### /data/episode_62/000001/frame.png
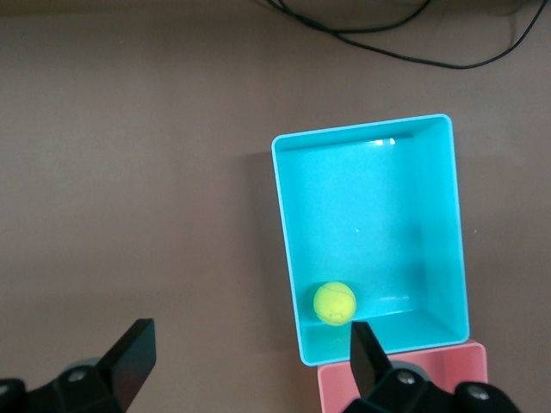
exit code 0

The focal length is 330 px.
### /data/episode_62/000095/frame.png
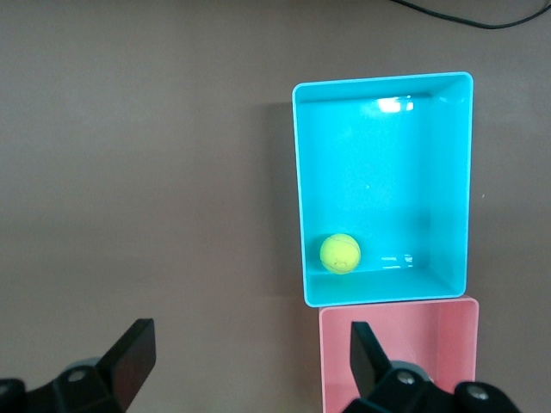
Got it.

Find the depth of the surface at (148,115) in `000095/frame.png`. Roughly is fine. I'd estimate 55 cm.
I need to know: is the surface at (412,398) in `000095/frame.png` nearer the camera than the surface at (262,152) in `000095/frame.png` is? Yes
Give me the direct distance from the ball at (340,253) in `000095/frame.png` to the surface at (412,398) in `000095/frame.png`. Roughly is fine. They're about 43 cm apart.
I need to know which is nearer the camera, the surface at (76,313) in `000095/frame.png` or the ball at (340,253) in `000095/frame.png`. Should be the ball at (340,253) in `000095/frame.png`.
